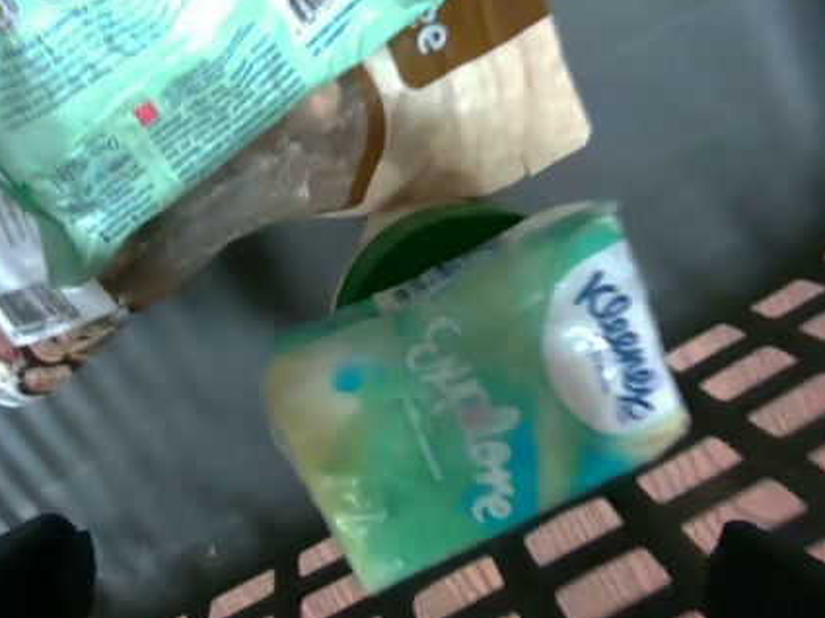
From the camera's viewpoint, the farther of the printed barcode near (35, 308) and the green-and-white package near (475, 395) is the printed barcode.
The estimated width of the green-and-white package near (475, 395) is 2.0 in.
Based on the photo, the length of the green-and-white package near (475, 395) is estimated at 2.9 in.
